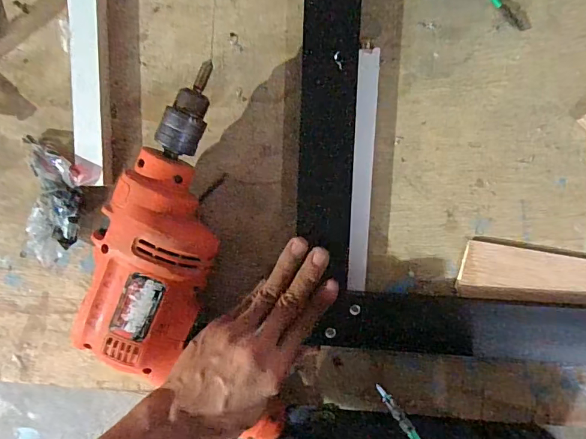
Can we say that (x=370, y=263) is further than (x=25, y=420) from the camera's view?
No

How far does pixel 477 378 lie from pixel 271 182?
24.7cm

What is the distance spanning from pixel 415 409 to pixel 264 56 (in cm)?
33.2

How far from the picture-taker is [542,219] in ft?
1.180

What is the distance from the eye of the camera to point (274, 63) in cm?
37.1

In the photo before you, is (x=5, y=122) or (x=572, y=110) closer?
(x=572, y=110)

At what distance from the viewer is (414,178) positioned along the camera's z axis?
369 mm

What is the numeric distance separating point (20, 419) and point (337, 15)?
1.531 metres

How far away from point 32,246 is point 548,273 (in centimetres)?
44.5

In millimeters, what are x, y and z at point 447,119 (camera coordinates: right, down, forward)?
(129, -83, 361)

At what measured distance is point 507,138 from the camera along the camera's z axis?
1.173 feet

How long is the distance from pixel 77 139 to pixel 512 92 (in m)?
0.366

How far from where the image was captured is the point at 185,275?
33.2 centimetres

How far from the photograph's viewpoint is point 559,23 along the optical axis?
1.136ft

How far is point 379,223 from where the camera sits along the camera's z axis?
37.2 centimetres

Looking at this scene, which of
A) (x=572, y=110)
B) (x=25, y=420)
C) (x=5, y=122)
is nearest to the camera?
(x=572, y=110)

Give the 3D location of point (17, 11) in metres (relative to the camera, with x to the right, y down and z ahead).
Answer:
(-0.243, -0.184, 0.383)

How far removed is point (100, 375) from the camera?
0.411m

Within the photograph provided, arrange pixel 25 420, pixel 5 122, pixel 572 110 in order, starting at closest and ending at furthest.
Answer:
pixel 572 110 < pixel 5 122 < pixel 25 420

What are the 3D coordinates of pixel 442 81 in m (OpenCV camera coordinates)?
(0.123, -0.114, 0.359)

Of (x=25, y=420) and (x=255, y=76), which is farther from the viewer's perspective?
(x=25, y=420)

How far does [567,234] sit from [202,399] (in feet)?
1.038

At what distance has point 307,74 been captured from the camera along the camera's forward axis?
1.137 feet
